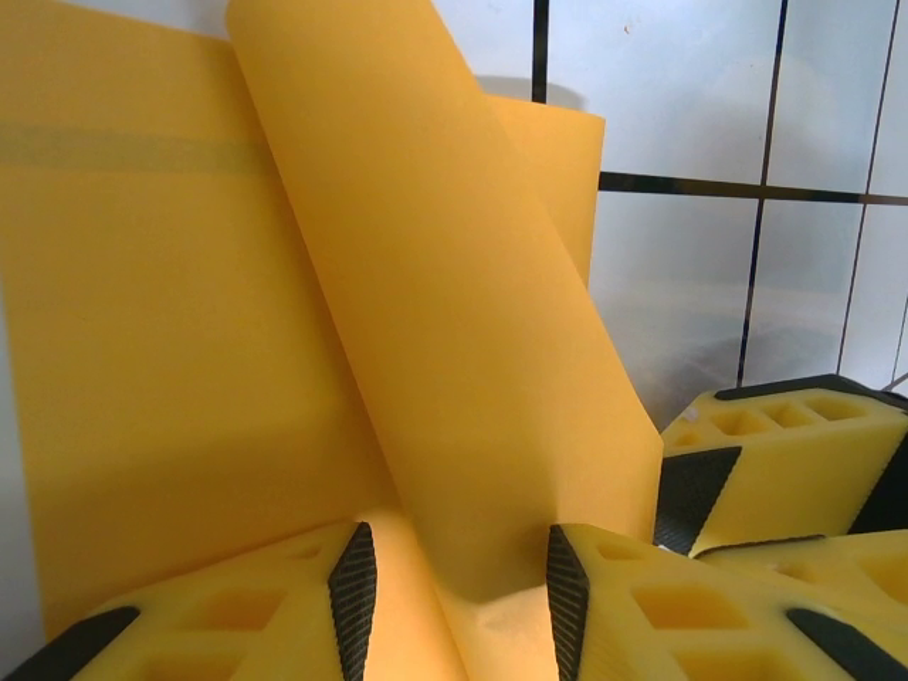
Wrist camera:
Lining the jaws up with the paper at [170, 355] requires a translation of 3.7 centimeters to the left and 4.0 centimeters up.
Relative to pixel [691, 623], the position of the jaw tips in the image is higher.
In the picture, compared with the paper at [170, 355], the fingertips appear lower.
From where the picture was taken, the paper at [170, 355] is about 7.0 centimeters away.
